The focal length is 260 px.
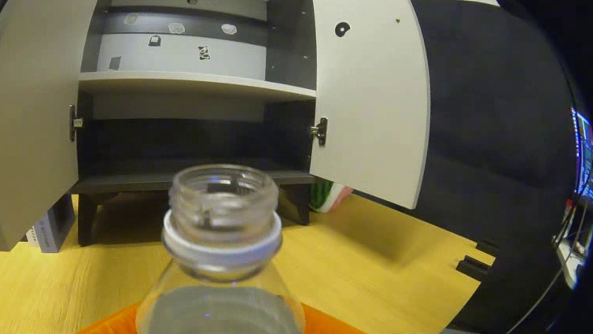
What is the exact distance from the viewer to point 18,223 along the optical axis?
9.8 centimetres

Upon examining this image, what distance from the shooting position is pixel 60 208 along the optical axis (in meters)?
0.286

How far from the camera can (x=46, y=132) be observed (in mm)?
159

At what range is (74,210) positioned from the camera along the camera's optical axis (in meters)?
0.377

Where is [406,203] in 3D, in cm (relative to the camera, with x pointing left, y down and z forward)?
(-17.0, 5.5, 35.1)

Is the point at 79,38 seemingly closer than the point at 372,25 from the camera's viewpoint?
Yes

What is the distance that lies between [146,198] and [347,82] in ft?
1.827

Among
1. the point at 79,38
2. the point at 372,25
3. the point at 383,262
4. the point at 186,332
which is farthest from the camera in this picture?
the point at 383,262

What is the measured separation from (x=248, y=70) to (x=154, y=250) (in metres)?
0.606

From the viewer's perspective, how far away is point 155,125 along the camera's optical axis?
53.4 centimetres

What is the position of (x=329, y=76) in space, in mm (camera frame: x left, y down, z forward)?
(-76, -206, 479)

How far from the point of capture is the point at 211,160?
56.9cm

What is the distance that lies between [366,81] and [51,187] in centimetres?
48.8

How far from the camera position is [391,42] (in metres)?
0.350

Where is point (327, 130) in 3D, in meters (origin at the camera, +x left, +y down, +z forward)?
(-0.063, -0.081, 0.487)

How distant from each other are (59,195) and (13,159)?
12.1 centimetres

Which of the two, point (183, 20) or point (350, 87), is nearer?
point (350, 87)

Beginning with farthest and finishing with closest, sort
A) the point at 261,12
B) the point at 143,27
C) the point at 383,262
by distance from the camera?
the point at 261,12, the point at 143,27, the point at 383,262

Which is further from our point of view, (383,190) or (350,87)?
(350,87)

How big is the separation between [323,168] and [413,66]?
276 mm

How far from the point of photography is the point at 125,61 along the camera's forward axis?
48.3 cm

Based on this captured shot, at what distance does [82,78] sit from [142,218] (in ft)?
1.124

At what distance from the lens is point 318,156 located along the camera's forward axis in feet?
1.662
